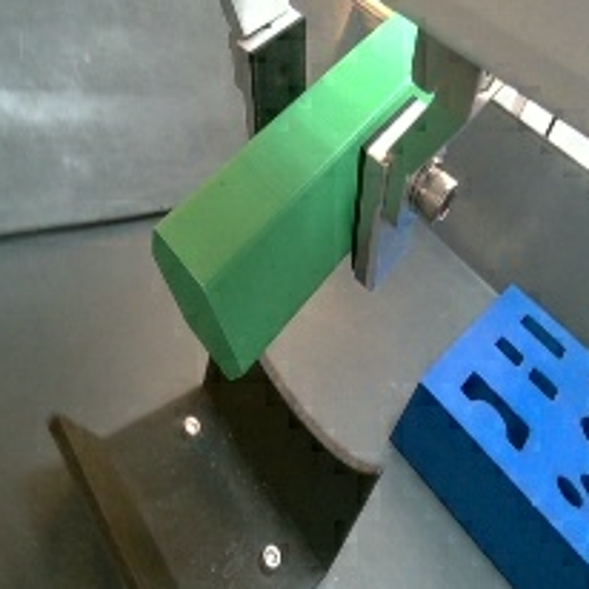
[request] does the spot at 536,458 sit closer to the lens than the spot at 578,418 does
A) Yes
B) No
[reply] A)
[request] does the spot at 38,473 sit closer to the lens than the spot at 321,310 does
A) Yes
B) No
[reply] A)
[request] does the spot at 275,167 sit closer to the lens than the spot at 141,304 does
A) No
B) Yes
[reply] B)
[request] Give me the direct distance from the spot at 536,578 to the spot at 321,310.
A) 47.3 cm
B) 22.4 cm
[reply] B)
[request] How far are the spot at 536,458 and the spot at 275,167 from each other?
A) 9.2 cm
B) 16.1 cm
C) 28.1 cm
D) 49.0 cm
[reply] C)
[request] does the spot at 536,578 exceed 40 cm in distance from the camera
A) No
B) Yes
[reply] A)
